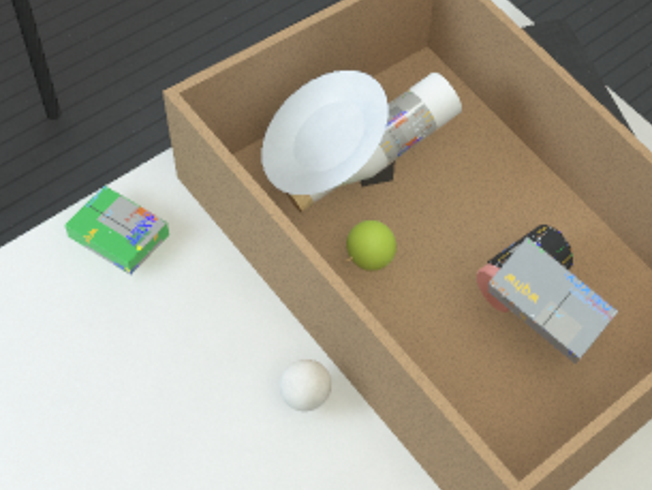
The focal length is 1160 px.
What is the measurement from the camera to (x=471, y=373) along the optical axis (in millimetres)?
1346

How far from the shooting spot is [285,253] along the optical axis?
1.287 m

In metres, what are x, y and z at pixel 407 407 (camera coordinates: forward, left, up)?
(1.223, -0.085, -0.169)

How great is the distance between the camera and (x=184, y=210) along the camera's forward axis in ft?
4.796

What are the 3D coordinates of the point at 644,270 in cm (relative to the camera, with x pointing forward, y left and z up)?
(141.7, -39.7, -3.4)

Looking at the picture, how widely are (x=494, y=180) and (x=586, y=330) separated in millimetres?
311

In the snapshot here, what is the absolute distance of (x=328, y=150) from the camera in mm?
1382

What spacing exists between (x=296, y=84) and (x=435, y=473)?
51.6 cm

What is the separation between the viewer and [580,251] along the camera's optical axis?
56.36 inches

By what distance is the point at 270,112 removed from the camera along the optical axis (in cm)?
148.3

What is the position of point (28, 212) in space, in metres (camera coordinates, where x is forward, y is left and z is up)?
(2.359, 0.555, 0.064)

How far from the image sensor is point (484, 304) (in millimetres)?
1392

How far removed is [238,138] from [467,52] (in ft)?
1.039

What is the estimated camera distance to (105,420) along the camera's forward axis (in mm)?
1323

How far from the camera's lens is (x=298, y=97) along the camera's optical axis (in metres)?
1.438
